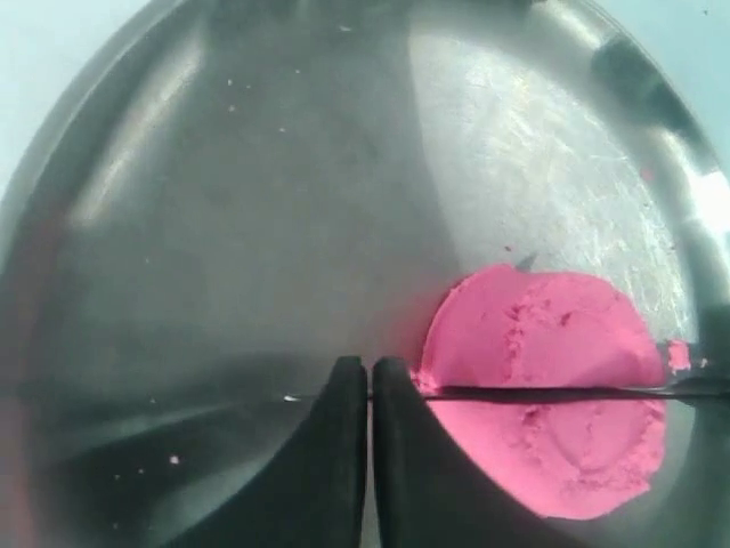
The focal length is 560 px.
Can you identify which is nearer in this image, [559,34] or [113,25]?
[113,25]

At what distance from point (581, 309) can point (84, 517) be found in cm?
12.6

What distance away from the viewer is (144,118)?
0.421 ft

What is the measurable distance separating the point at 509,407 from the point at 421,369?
0.027m

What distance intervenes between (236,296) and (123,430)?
38 millimetres

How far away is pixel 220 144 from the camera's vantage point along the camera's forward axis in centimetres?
14.2

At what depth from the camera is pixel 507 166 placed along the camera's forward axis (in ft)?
0.627

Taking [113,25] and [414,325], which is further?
[414,325]

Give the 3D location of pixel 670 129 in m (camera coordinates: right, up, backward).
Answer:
(0.120, 0.047, -0.222)

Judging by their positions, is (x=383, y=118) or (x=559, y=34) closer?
(x=383, y=118)

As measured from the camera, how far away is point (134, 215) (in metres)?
0.127

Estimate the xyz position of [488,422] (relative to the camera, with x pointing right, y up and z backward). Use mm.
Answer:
(31, -43, -140)

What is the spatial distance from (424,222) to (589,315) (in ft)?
0.173

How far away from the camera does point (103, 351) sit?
0.393ft

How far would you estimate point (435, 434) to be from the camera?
0.280 ft

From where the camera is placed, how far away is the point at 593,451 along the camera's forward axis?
14.6cm

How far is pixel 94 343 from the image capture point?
0.389ft
